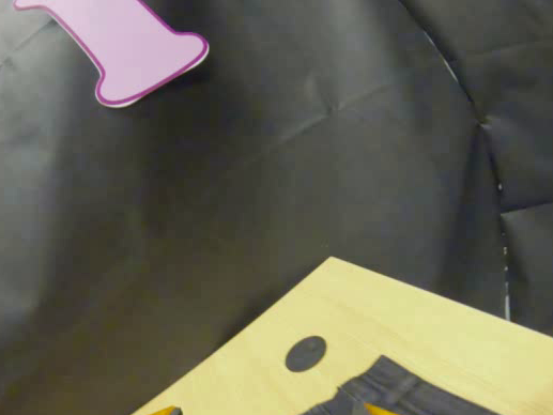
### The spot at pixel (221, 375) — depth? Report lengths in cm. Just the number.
39.0

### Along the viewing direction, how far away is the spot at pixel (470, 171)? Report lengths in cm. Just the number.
56.4

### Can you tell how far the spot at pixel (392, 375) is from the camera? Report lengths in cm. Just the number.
24.4

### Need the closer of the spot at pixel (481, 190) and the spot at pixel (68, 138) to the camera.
spot at pixel (68, 138)

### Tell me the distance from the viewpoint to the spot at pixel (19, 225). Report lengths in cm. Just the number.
32.5

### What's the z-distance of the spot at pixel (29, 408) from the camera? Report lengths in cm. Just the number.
32.3

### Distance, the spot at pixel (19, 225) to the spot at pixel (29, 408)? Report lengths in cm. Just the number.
31.5

